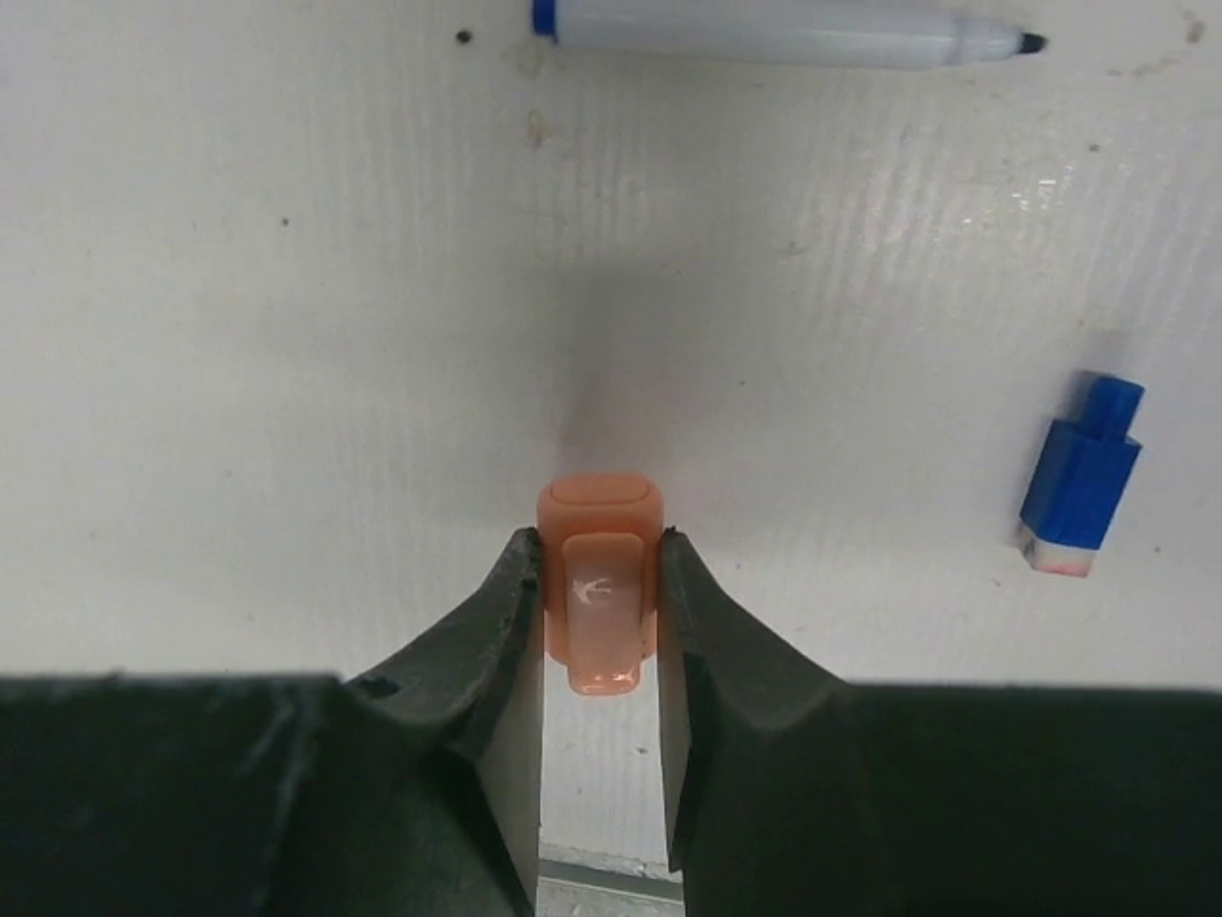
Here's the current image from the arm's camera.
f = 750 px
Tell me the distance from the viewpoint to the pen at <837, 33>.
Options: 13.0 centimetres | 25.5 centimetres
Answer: 13.0 centimetres
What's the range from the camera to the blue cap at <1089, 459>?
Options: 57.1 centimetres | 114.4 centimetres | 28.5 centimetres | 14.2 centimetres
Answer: 14.2 centimetres
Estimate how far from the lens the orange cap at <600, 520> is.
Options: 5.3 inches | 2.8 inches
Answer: 5.3 inches
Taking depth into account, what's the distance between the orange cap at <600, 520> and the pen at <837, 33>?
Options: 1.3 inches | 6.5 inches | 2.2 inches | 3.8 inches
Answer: 3.8 inches
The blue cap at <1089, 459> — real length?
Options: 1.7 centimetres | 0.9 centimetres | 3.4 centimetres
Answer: 3.4 centimetres
